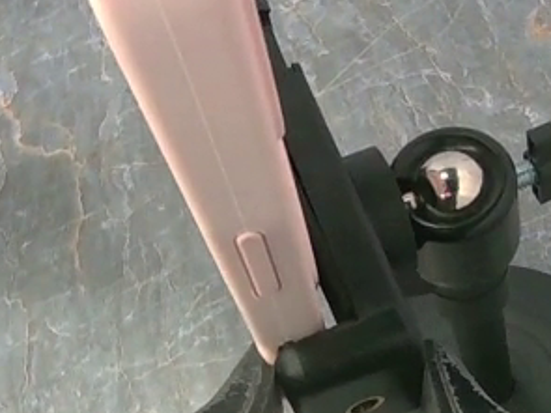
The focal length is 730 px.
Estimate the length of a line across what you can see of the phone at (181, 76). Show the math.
Actual size ≈ 1.7 cm
Edge pixels: (132, 92), (266, 50)
Size in pixels = √((266 - 132)² + (92 - 50)²) = 140 px
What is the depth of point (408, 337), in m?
0.14
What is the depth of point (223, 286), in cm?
35.3
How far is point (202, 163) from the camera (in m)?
0.10
